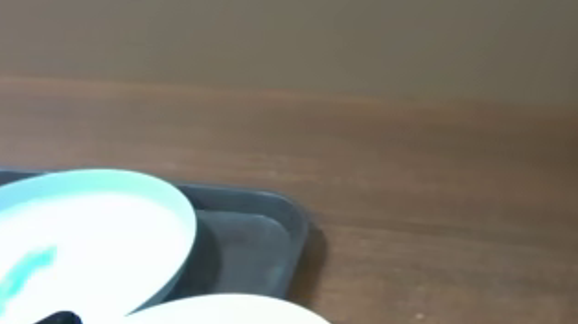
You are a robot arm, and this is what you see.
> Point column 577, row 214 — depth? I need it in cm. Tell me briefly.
From where the picture was taken, point column 577, row 214 is about 42.0 cm away.
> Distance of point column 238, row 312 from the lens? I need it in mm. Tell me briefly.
The range from the camera to point column 238, row 312 is 315 mm.
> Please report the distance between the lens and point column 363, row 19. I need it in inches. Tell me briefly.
Along the camera's viewing axis, point column 363, row 19 is 23.2 in out.
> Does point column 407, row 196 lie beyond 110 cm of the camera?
no
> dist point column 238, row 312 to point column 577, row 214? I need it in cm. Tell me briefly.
Between point column 238, row 312 and point column 577, row 214, the distance is 26.2 cm.
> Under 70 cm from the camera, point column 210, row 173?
yes
